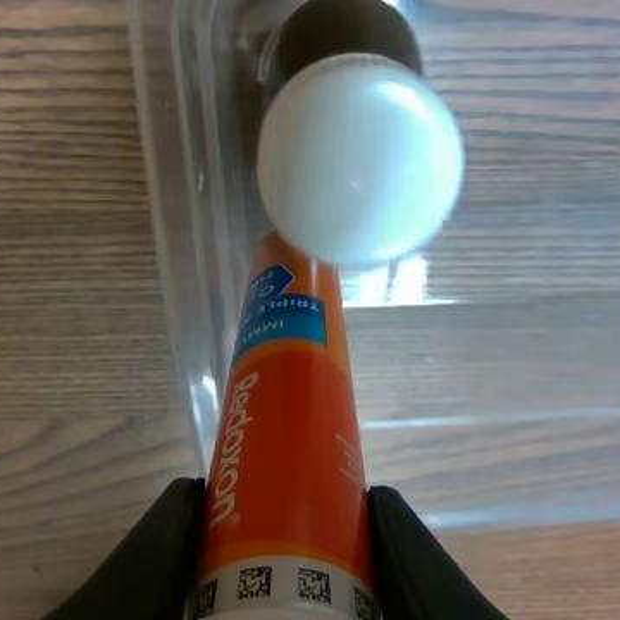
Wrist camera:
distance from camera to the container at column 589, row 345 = 9.0 inches
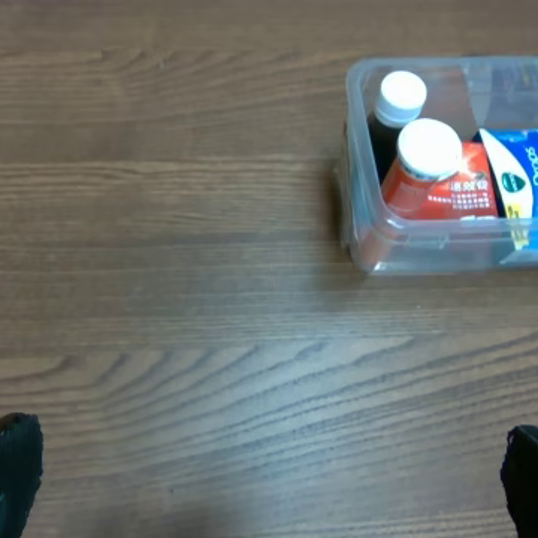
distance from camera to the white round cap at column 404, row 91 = 11.8 inches
